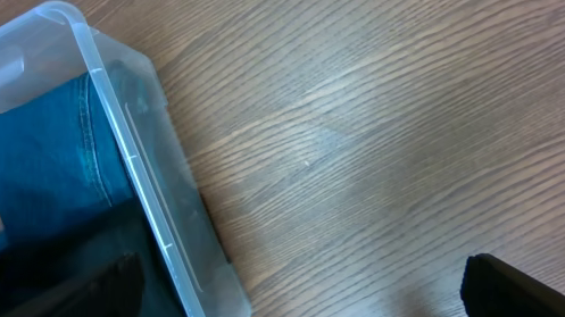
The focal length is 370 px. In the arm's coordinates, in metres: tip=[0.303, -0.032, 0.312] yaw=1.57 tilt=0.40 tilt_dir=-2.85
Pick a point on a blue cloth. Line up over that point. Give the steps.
Blue cloth: at (53, 170)
Where the gripper would land: (339, 155)
Offset right in the picture ~ -0.295 m
Offset up in the picture ~ -0.014 m
Picture right, in the arm's axes = (cos(yaw), sin(yaw)) = (cos(1.57), sin(1.57)) = (0.001, 1.000)
Picture up, in the arm's axes = (-sin(yaw), cos(yaw)) = (-1.000, 0.001)
Move = offset right * picture right + offset up * picture up = -0.295 * (0.001, 1.000) + (-0.014) * (-1.000, 0.001) = (0.014, -0.295) m
Target = tip + move = (0.303, -0.032) + (0.014, -0.295) = (0.317, -0.327) m
Distance to move = sqrt(0.014**2 + (-0.295)**2) = 0.295 m
Lined up before moving (within 0.02 m)? 0.295 >= 0.02, so no
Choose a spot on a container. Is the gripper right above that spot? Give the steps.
Container: at (44, 48)
Where the gripper would land: (339, 155)
Offset right in the picture ~ -0.287 m
Offset up in the picture ~ 0.110 m
Picture right, in the arm's axes = (cos(yaw), sin(yaw)) = (cos(1.57), sin(1.57)) = (0.001, 1.000)
Picture up, in the arm's axes = (-sin(yaw), cos(yaw)) = (-1.000, 0.001)
Move = offset right * picture right + offset up * picture up = -0.287 * (0.001, 1.000) + 0.110 * (-1.000, 0.001) = (-0.110, -0.287) m
Target = tip + move = (0.303, -0.032) + (-0.110, -0.287) = (0.193, -0.319) m
Distance to move = sqrt((-0.110)**2 + (-0.287)**2) = 0.307 m
Lined up (within 0.02 m)? 0.307 >= 0.02, so no
